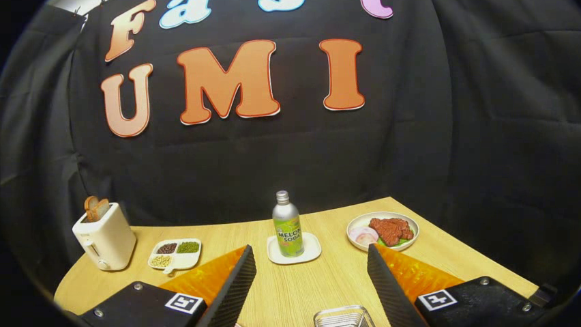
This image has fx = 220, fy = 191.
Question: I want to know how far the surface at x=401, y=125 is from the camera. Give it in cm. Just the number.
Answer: 78.0

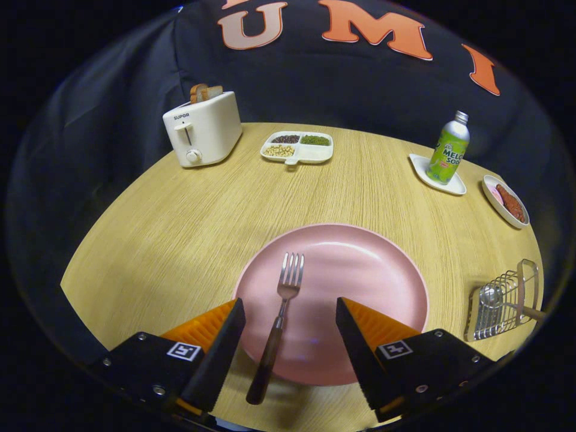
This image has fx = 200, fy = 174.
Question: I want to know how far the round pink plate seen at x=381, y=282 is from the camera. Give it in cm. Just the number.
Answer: 19.4

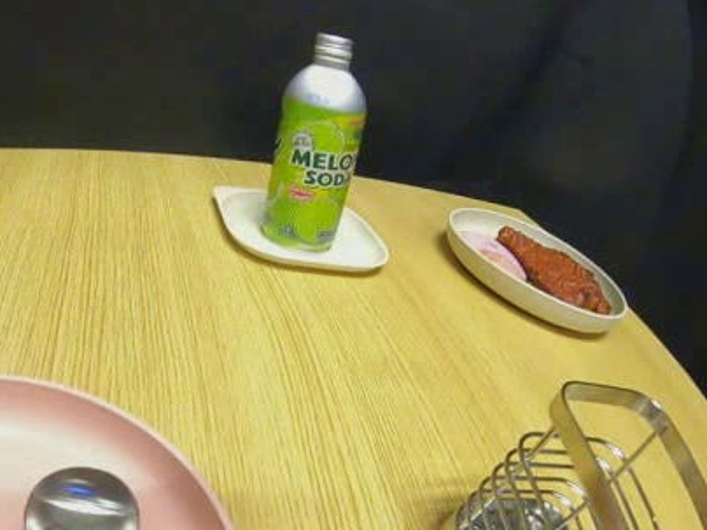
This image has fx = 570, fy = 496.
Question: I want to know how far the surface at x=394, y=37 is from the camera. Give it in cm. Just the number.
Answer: 72.3

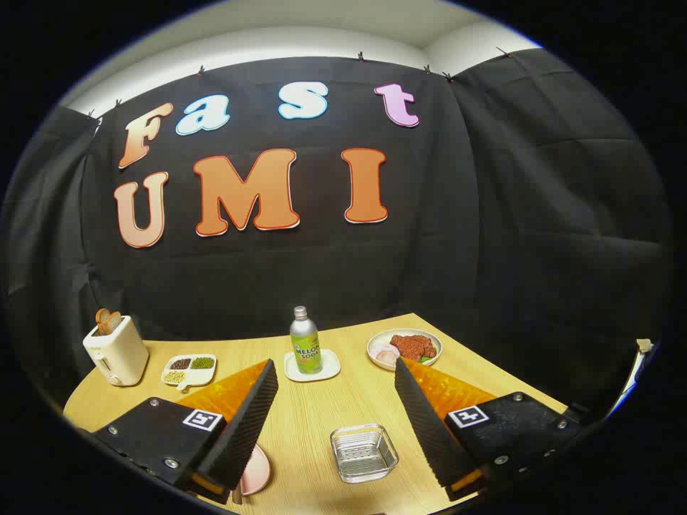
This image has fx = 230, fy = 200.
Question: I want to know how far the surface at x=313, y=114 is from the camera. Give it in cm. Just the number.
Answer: 69.5

